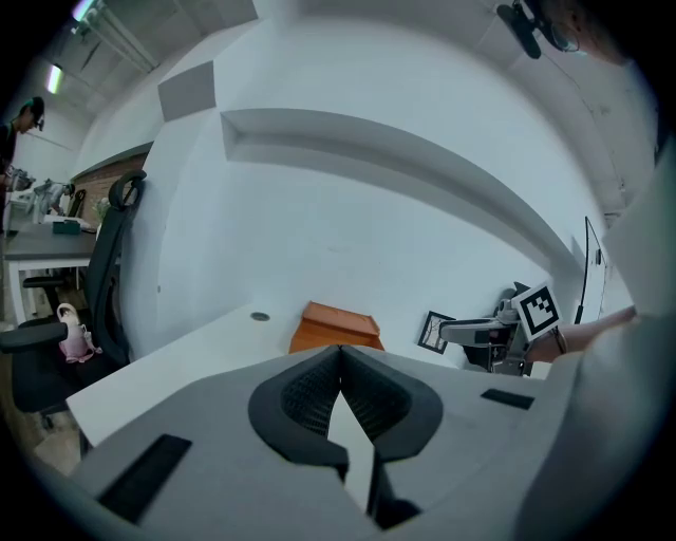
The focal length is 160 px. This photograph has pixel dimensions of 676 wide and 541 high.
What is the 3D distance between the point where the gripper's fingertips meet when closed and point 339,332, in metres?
0.390

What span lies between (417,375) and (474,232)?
844mm

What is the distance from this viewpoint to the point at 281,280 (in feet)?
2.013

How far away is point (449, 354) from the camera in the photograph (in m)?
0.637

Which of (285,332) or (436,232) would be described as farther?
(436,232)

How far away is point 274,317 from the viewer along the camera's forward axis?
552mm

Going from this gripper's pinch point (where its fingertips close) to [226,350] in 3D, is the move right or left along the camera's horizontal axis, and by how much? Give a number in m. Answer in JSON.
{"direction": "left", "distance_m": 0.269}

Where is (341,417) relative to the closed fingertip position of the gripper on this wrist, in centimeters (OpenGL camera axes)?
(-0.4, -20.7, -11.1)

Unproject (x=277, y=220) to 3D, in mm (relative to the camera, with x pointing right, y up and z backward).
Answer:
(-249, 201, -602)

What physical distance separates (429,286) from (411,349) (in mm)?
268

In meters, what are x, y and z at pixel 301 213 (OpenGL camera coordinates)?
(-0.149, 0.222, -0.602)

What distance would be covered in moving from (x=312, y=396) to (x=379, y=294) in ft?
1.890

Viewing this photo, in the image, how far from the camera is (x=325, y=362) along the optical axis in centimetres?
8.8

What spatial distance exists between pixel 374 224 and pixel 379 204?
87 millimetres

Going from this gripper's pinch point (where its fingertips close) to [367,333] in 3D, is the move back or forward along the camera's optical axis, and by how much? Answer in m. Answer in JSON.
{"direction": "forward", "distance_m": 0.361}

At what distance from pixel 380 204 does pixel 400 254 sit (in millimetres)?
215

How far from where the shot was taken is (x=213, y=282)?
2.007 ft

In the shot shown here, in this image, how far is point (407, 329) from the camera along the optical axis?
62.9 centimetres

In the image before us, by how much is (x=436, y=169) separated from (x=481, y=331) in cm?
68.8

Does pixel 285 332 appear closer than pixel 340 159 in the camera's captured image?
Yes

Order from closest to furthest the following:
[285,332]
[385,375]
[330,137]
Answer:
[385,375]
[285,332]
[330,137]

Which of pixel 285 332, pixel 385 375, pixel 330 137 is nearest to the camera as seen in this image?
pixel 385 375

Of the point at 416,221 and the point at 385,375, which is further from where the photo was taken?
the point at 416,221

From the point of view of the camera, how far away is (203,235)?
0.591m

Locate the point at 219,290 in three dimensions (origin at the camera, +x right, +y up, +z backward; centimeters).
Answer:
(-53.7, -8.9, -61.4)

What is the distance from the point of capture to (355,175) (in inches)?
23.41

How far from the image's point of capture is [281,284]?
0.614m
